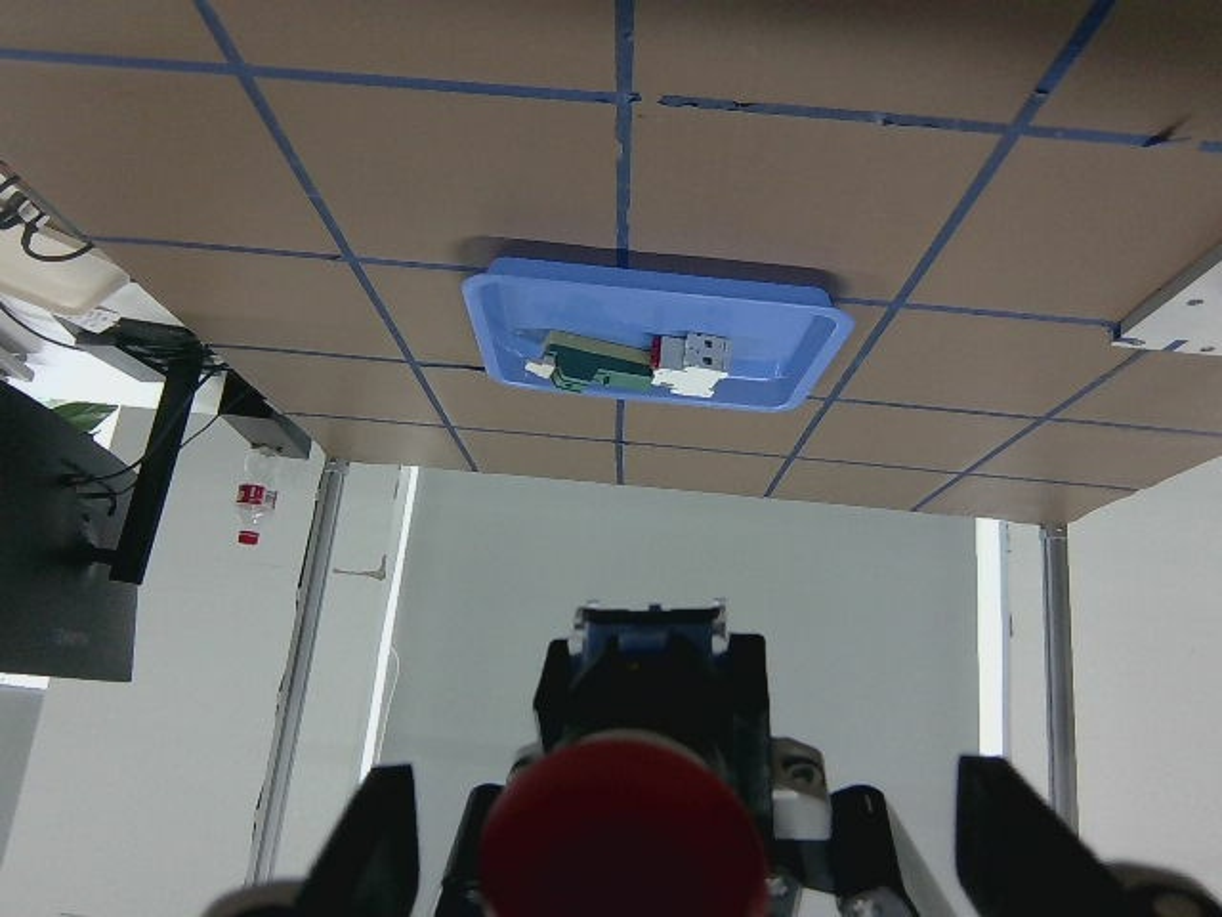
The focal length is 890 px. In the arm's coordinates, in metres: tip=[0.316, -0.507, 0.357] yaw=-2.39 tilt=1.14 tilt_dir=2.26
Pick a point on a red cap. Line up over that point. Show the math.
Red cap: at (621, 845)
Going straight down, the gripper lands: above the picture
Gap right in the picture ~ -0.009 m
Gap up in the picture ~ 0.001 m
Picture right, in the arm's axes = (cos(yaw), sin(yaw)) = (cos(-2.39), sin(-2.39)) = (-0.731, -0.683)
Picture up, in the arm's axes = (-sin(yaw), cos(yaw)) = (0.683, -0.731)
Move = gap right * picture right + gap up * picture up = -0.009 * (-0.731, -0.683) + 0.001 * (0.683, -0.731) = (0.007, 0.005) m
Target = tip + move = (0.316, -0.507) + (0.007, 0.005) = (0.323, -0.502) m
Length of the move = sqrt(0.007**2 + 0.005**2) = 0.009 m
Already lined up (within 0.02 m)? 0.009 < 0.02, so yes
